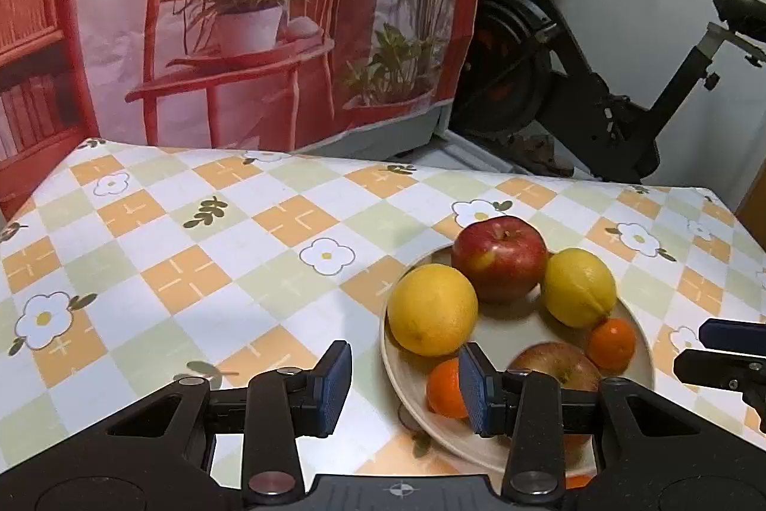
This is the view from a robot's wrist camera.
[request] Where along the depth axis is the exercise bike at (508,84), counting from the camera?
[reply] Roughly 128.1 centimetres.
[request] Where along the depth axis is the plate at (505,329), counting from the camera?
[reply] Roughly 31.3 centimetres.
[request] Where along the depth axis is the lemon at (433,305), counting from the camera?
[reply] Roughly 26.1 centimetres.
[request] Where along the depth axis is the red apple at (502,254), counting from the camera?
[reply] Roughly 29.5 centimetres.
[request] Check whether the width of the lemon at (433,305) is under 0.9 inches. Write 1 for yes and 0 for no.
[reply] 0
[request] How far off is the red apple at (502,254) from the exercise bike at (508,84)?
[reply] It comes to 113.8 centimetres.
